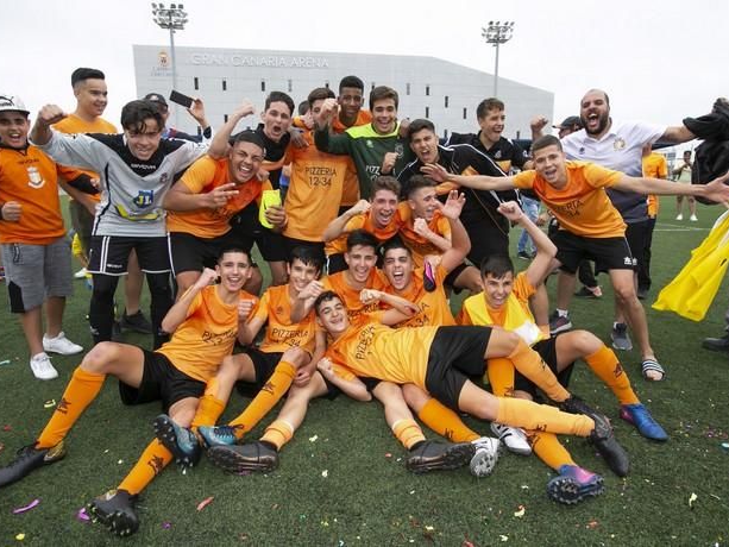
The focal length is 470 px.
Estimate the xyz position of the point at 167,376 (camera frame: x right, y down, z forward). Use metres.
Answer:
(-1.25, 0.65, 2.95)

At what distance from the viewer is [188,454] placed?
8.04 ft

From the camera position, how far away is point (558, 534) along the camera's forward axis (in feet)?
6.86

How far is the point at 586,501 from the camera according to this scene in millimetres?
2287

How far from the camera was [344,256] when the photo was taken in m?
4.17

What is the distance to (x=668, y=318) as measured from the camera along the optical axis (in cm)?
516

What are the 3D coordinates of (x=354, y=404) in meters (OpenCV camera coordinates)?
(-0.07, 0.92, 3.28)

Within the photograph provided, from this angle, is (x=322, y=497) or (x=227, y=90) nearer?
(x=322, y=497)

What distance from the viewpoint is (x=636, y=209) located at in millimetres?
5098

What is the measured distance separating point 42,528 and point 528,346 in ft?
8.77

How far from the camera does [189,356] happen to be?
3.09 m

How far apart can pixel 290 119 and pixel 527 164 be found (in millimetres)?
2381

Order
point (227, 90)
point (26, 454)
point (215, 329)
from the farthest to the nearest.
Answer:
1. point (227, 90)
2. point (215, 329)
3. point (26, 454)

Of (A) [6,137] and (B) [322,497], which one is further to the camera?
(A) [6,137]

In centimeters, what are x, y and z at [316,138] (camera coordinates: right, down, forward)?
(-43, -121, 418)

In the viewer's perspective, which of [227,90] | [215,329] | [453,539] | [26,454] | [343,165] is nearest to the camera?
[453,539]

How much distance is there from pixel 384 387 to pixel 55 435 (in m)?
1.92

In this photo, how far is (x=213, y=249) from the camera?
3.93 m

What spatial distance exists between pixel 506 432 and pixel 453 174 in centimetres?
254

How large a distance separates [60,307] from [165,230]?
4.44 feet

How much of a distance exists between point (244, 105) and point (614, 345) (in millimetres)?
3937

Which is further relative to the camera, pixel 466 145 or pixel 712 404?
pixel 466 145

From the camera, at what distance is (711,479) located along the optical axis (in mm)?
2440
